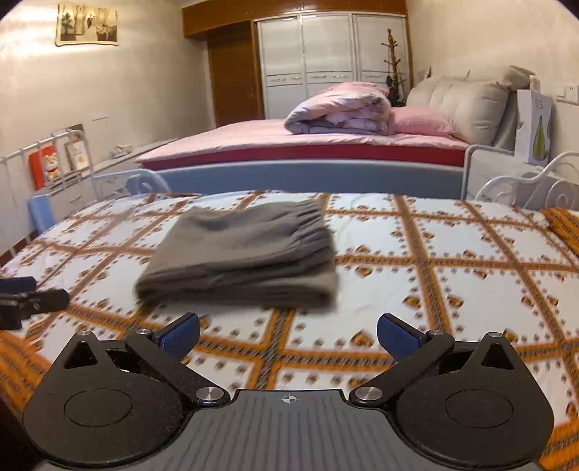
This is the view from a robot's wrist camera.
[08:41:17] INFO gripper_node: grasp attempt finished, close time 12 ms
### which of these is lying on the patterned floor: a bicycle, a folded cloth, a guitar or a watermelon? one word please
cloth

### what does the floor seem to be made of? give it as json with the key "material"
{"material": "tile"}

### Can you estimate how far the wardrobe @ x=326, y=54 is from the point at x=252, y=340? Round it.
4.1 meters.

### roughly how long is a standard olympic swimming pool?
an olympic swimming pool is 50 metres long.

### Distance between the point at x=117, y=300 and the spot @ x=344, y=109 please
Round it.
1.3 meters.

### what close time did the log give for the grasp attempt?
12 ms

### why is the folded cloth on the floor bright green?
it isn't green, the folded cloth on the floor is a dull grey-brown.

